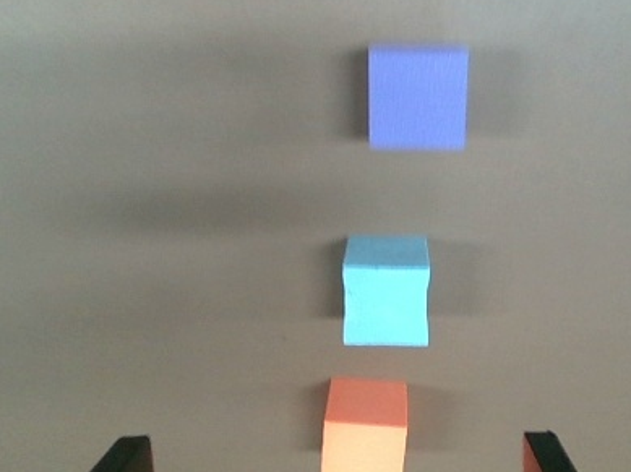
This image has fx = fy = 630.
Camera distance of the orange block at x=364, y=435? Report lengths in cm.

Estimated at 46.1 centimetres.

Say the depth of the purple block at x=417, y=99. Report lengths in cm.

The purple block at x=417, y=99 sits about 37.6 centimetres away.

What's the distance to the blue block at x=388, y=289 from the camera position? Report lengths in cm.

I'd say 41.7 centimetres.

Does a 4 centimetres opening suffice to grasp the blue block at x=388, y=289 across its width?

no

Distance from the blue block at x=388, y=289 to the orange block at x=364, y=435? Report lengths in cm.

Roughly 12.3 centimetres in a straight line.

